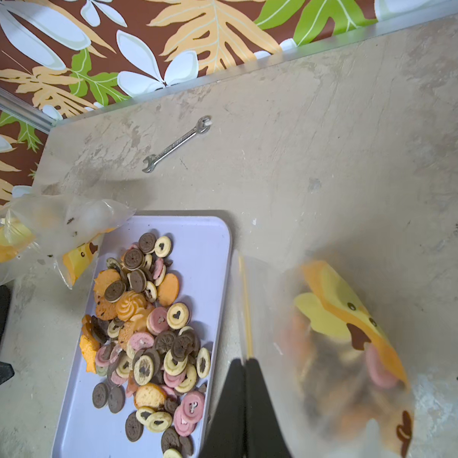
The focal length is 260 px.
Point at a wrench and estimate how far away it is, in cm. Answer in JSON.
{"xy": [201, 128], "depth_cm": 41.8}
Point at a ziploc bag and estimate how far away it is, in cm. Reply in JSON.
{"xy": [43, 229], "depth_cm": 37.8}
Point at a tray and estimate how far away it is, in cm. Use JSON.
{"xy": [199, 236], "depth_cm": 36.7}
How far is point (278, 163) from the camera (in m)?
0.338
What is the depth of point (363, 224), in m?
0.270
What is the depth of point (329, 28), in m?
0.362
